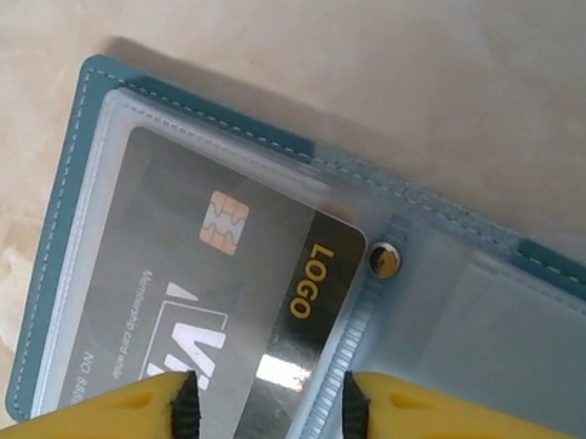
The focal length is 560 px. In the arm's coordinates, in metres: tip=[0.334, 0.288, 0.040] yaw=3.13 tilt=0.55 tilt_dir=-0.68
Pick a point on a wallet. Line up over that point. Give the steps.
Wallet: pixel (221, 245)
Spot straight below the gripper: (309, 359)
Error right in the picture ≈ -0.018 m
Error up in the picture ≈ 0.021 m
Picture right, in the arm's axes = (cos(yaw), sin(yaw)) = (cos(3.13), sin(3.13)) = (-1.000, 0.012)
Picture up, in the arm's axes = (-sin(yaw), cos(yaw)) = (-0.012, -1.000)
Move = error right × picture right + error up × picture up = -0.018 × (-1.000, 0.012) + 0.021 × (-0.012, -1.000) = (0.018, -0.021) m
Goal = tip + move = (0.334, 0.288) + (0.018, -0.021) = (0.352, 0.267) m
Distance to move = √(0.018² + (-0.021)²) = 0.028 m
Lined up before moving (within 0.02 m)? 0.028 ≥ 0.02, so no
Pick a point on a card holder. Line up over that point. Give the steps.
Card holder: pixel (491, 319)
Spot straight below the gripper: (309, 359)
Error right in the picture ≈ 0.032 m
Error up in the picture ≈ 0.011 m
Picture right, in the arm's axes = (cos(yaw), sin(yaw)) = (cos(3.13), sin(3.13)) = (-1.000, 0.012)
Picture up, in the arm's axes = (-sin(yaw), cos(yaw)) = (-0.012, -1.000)
Move = error right × picture right + error up × picture up = 0.032 × (-1.000, 0.012) + 0.011 × (-0.012, -1.000) = (-0.032, -0.011) m
Goal = tip + move = (0.334, 0.288) + (-0.032, -0.011) = (0.302, 0.277) m
Distance to move = √((-0.032)² + (-0.011)²) = 0.034 m
Lined up before moving (within 0.02 m)? 0.034 ≥ 0.02, so no
